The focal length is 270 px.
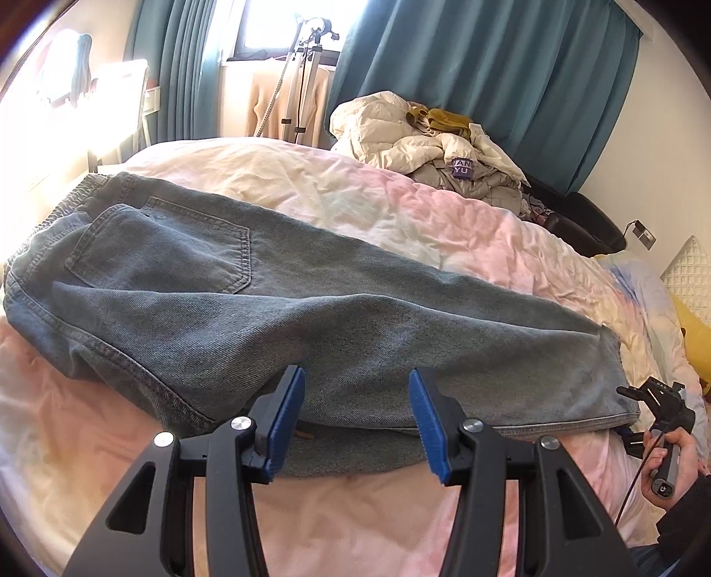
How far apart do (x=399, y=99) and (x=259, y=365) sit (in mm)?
1341

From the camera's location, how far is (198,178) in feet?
1.08

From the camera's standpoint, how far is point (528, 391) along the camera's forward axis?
0.720 ft

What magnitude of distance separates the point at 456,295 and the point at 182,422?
0.28 metres

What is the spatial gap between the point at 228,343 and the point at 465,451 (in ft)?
0.41

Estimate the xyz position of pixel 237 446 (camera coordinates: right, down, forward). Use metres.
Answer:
(-0.034, 0.042, 0.065)

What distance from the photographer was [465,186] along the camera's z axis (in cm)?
89.6

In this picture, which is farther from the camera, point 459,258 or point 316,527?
point 459,258

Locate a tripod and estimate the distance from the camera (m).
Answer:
[307,80], 0.825 m

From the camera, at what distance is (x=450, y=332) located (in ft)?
0.66

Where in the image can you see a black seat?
(582, 222)

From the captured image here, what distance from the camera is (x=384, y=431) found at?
177mm

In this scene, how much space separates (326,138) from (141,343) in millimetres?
1406

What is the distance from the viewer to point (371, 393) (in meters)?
0.17

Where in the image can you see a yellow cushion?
[693, 337]

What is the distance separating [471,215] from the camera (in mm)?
477

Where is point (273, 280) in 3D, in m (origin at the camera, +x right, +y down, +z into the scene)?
(-0.074, -0.021, 0.241)

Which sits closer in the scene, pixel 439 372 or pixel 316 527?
pixel 316 527

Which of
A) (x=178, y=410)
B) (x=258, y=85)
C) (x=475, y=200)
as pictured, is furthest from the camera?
(x=258, y=85)

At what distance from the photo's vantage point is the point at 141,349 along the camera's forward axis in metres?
0.12
